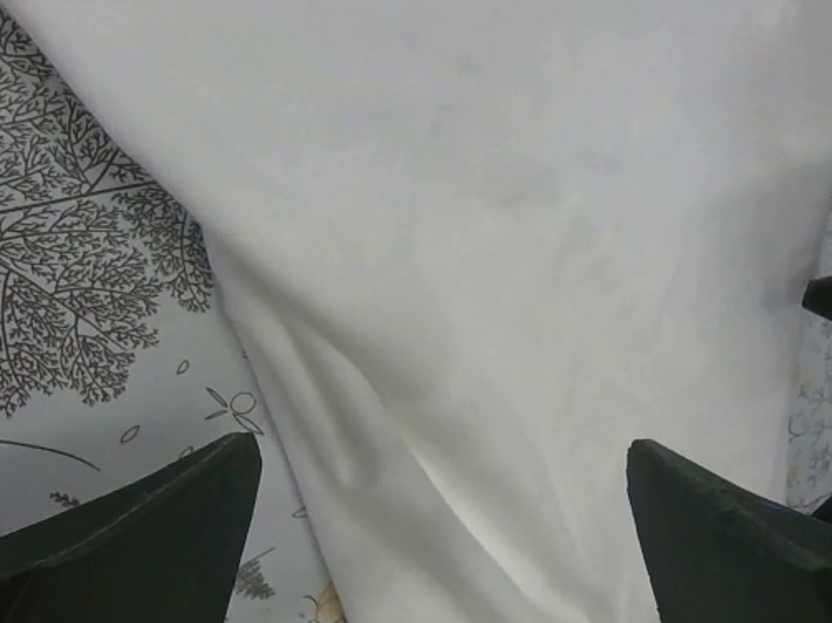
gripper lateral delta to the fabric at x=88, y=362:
left: 85mm
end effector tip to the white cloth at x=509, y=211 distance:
99mm
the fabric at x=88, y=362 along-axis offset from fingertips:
20mm
